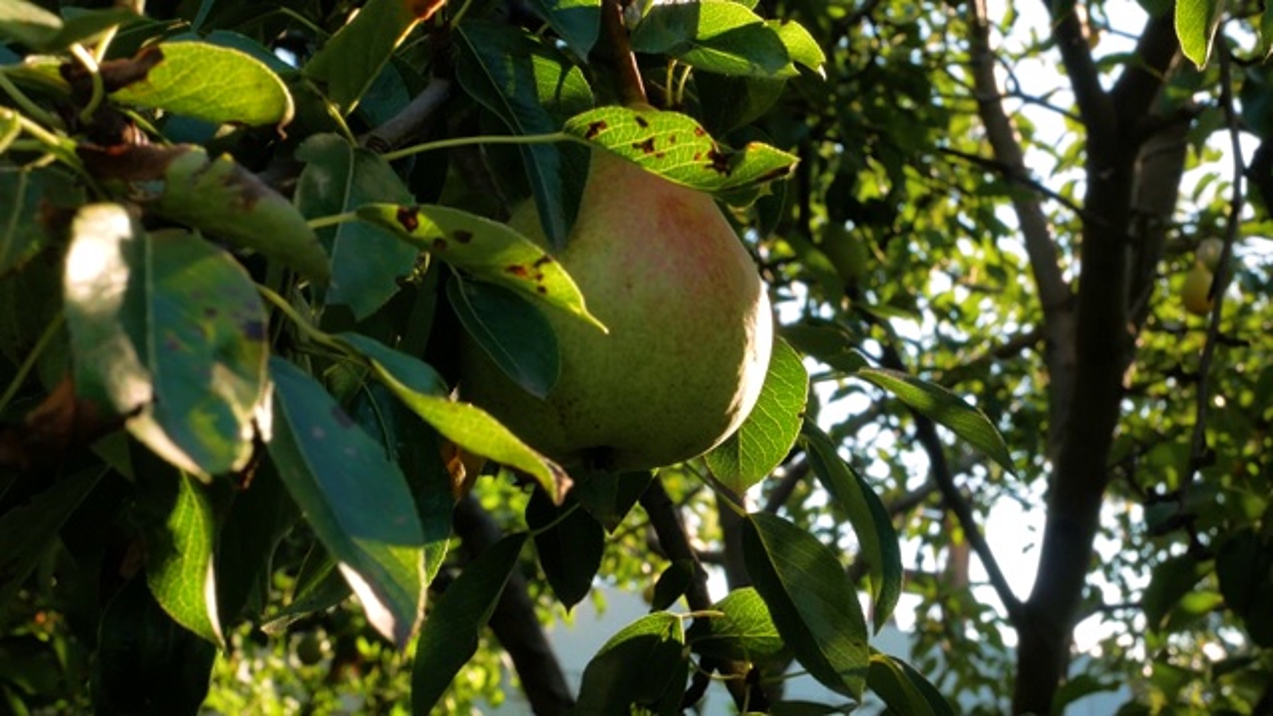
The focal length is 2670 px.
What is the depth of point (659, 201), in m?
0.720
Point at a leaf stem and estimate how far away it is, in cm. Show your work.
Pixel: (478, 142)
Endpoints: (382, 156), (583, 140)
Size in the image = √((583 − 382)² + (156 − 140)²) = 202 px
True size ≈ 5.2 cm
Depth = focal length × true size / size in the image = 2670 × 5.2 / 202 = 68.7 cm
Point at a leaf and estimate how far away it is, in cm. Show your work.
Pixel: (351, 500)
Endpoints: (277, 358), (414, 631)
Size in the image = √((414 − 277)² + (631 − 358)²) = 305 px
True size ≈ 6.4 cm
Depth = focal length × true size / size in the image = 2670 × 6.4 / 305 = 56.0 cm
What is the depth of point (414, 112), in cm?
73.2
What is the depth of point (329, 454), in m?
0.565
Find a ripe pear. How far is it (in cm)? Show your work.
Pixel: (651, 329)
Endpoints: (591, 464), (691, 189)
Size in the image = √((691 − 591)² + (464 − 189)²) = 293 px
True size ≈ 7.6 cm
Depth = focal length × true size / size in the image = 2670 × 7.6 / 293 = 69.3 cm
